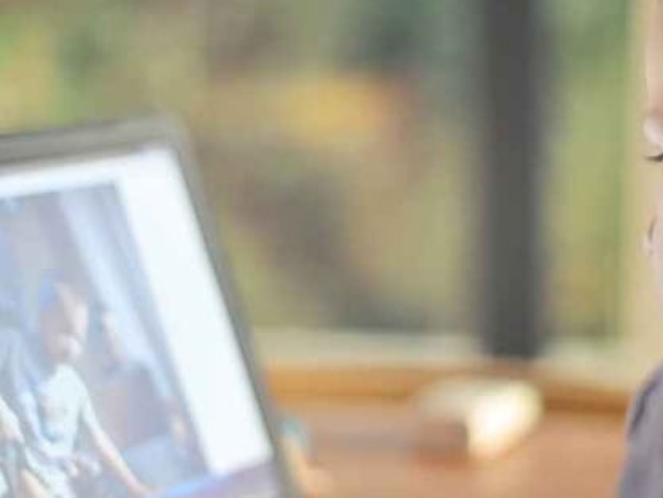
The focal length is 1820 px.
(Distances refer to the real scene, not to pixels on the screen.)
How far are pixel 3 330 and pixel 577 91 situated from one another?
242 centimetres

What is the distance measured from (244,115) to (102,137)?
8.10 feet

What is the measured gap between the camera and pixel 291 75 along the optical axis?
3636 mm

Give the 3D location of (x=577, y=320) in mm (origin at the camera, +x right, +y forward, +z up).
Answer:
(475, 3488, -138)

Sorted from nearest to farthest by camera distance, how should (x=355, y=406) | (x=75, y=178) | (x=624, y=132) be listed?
1. (x=75, y=178)
2. (x=355, y=406)
3. (x=624, y=132)

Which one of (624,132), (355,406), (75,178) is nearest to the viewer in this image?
(75,178)

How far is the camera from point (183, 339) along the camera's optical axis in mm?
1237

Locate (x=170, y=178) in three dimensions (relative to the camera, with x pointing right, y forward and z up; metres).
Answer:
(-0.11, 1.28, 0.05)

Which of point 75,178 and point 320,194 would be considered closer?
point 75,178

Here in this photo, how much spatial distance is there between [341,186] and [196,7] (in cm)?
46

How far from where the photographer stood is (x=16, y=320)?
3.57 ft

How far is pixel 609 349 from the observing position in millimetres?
3467

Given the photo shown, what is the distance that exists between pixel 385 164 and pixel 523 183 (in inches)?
16.6

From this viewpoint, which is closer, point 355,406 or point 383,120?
point 355,406

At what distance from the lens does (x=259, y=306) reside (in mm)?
3786

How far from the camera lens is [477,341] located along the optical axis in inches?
137

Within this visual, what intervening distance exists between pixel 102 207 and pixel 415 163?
2.40 meters

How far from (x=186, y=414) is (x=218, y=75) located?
2.50m

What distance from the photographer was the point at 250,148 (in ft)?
12.1

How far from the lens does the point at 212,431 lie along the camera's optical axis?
122 centimetres

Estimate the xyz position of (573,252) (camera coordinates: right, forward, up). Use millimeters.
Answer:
(458, 3433, -6)

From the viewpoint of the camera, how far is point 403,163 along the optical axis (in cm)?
359
